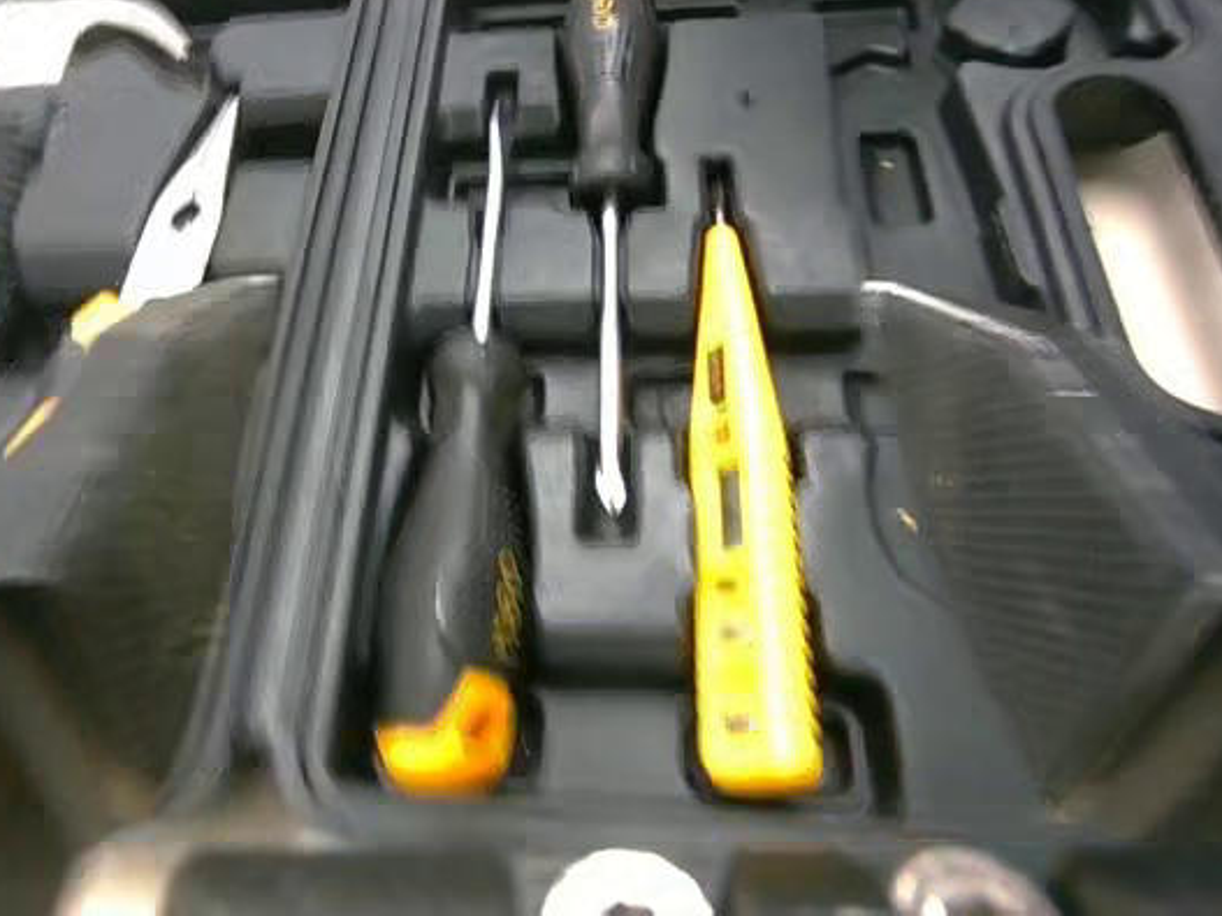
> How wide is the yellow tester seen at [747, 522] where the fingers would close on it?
0.7 inches
